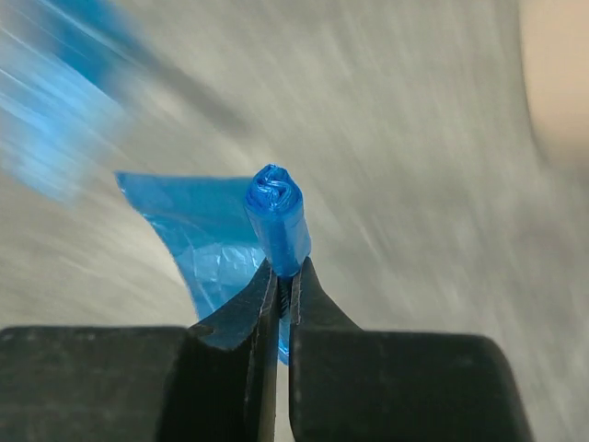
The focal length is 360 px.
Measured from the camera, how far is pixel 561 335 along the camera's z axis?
0.339 meters

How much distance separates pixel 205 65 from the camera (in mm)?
379

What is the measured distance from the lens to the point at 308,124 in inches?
14.45

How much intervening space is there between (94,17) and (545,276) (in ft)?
1.771

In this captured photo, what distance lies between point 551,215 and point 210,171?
0.339 metres

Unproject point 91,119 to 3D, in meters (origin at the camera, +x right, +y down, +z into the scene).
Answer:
(-0.228, -0.108, 0.389)

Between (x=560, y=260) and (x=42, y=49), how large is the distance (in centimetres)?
58.4

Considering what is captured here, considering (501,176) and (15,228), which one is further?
(15,228)

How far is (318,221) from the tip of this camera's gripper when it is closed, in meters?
0.215

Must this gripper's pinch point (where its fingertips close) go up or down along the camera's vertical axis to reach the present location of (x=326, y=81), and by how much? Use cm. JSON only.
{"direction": "up", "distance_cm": 15.8}

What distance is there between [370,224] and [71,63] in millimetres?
369

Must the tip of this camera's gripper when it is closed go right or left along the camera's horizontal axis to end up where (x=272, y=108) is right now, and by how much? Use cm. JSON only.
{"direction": "left", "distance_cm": 2.4}

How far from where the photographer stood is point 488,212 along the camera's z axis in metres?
0.348

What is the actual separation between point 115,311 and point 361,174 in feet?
0.962

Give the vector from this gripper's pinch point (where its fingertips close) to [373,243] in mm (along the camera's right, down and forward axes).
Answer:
(76, 6, 208)

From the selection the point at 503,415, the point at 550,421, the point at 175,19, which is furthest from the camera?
the point at 175,19

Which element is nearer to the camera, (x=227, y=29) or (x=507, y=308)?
(x=507, y=308)

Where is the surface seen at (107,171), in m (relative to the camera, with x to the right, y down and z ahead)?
(-0.208, -0.051, 0.385)

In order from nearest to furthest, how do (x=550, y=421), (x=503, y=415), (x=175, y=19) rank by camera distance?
1. (x=503, y=415)
2. (x=550, y=421)
3. (x=175, y=19)

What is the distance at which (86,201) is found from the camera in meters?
0.386

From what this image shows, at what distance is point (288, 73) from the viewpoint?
1.216 ft

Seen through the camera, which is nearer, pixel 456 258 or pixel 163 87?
pixel 456 258

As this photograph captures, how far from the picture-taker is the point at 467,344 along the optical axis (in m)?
0.033

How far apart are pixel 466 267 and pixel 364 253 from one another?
9.8cm

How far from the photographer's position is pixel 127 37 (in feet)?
1.275

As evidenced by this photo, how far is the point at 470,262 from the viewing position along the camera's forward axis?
34.8cm

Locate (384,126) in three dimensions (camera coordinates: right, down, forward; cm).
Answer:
(8.3, -9.2, 36.0)
